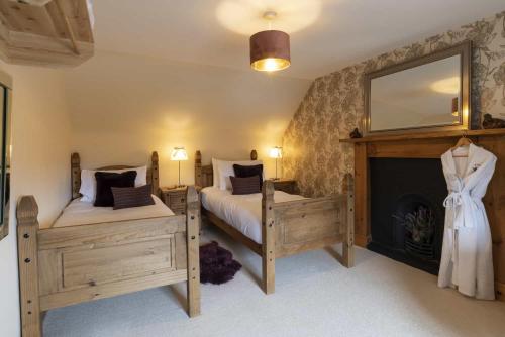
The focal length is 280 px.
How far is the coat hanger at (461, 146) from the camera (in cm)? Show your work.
Edges: (467, 136), (453, 157)
Actual span ~ 20.8 cm
Span in the image = sqrt((467 - 453)**2 + (157 - 136)**2) = 25 px
Depth = focal length * actual span / span in the image = 280 * 20.8 / 25 = 233.0 cm
